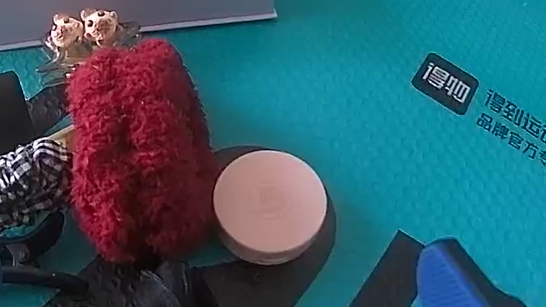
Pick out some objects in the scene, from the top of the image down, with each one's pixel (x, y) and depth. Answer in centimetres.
red fluffy headband: [144, 166], 18.1 cm
pink round compact: [269, 206], 21.3 cm

